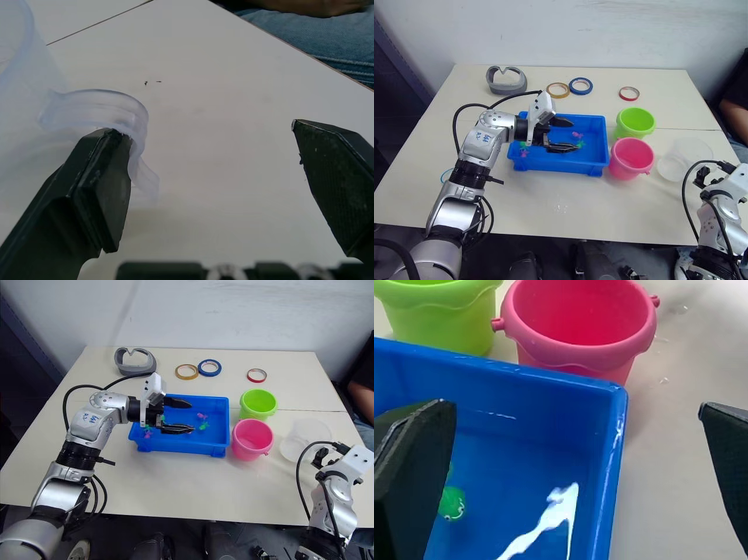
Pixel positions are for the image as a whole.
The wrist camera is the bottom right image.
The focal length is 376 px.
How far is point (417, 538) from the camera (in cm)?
6.9
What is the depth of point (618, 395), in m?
0.223
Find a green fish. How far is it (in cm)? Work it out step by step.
Position in the image: (451, 502)
Edge pixels: (448, 520), (457, 487)
Span in the image = √((457 - 448)² + (520 - 487)²) = 34 px
Actual span ≈ 1.9 cm
Distance from the camera = focal length · actual span / span in the image = 376 · 1.9 / 34 = 21.0 cm
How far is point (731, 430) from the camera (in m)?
0.084
